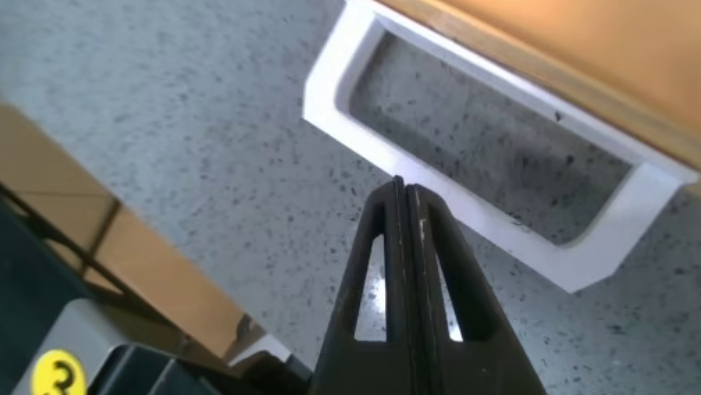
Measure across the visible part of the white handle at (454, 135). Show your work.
True size ≈ 14.6 cm
Opposite edges: (317, 61), (640, 236)
Size in pixels = √((640 − 317)² + (236 − 61)²) = 367 px
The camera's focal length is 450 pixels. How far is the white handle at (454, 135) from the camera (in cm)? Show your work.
Depth = focal length × true size ÷ size in pixels = 450 × 14.6 ÷ 367 = 17.9 cm
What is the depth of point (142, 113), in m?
0.275
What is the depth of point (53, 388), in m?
0.316
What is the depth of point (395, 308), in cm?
8.1
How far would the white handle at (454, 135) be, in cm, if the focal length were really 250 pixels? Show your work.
Depth = focal length × true size ÷ size in pixels = 250 × 14.6 ÷ 367 = 9.9 cm
